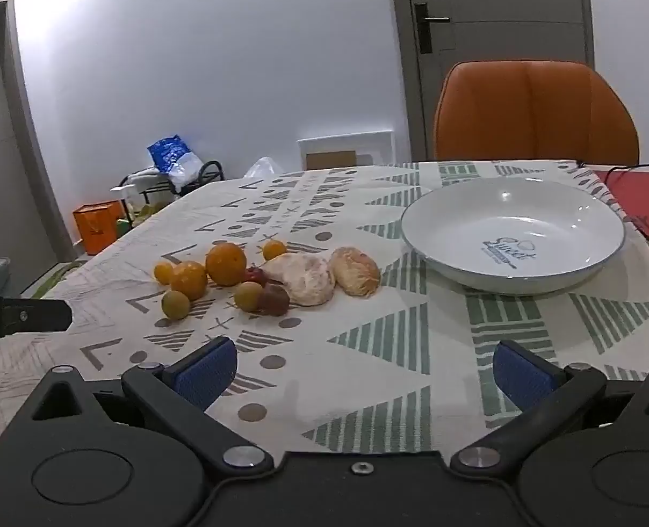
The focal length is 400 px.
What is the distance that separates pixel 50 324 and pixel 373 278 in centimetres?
25.0

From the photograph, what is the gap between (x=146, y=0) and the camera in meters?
1.695

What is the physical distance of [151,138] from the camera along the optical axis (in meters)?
2.115

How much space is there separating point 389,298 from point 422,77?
1.579 meters

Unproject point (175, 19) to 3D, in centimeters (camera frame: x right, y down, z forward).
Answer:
(-81.7, -126.3, 172.6)

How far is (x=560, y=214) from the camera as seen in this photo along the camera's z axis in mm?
356

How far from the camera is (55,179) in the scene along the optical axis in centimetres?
233.9

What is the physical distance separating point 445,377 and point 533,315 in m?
0.091

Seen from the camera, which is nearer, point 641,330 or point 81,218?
point 641,330

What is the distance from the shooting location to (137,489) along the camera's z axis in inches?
1.87

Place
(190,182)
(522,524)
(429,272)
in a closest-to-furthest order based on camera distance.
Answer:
(522,524)
(429,272)
(190,182)

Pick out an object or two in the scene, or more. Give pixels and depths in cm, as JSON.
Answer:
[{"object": "orange chair", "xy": [534, 111], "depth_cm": 76.3}, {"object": "white plate", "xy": [513, 235], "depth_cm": 36.7}]

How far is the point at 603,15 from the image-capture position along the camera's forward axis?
110.4cm

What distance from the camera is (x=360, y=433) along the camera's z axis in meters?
0.214

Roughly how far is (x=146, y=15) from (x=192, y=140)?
0.790 metres

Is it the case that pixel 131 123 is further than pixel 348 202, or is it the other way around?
pixel 131 123

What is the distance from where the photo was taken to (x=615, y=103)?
2.136 feet

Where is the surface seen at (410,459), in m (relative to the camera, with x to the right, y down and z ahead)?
(0.013, 0.031, 0.057)
